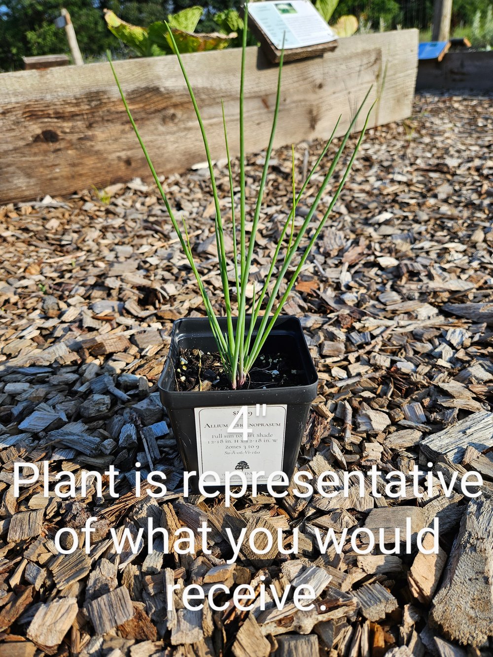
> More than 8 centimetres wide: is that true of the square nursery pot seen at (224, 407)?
Yep
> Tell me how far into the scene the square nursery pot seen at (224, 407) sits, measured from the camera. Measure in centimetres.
46.9 centimetres
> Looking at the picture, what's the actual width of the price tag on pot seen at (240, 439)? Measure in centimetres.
6.3 centimetres
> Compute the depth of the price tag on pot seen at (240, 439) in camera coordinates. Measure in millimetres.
490 millimetres
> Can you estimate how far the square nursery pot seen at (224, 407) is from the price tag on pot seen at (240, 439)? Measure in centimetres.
3.5 centimetres
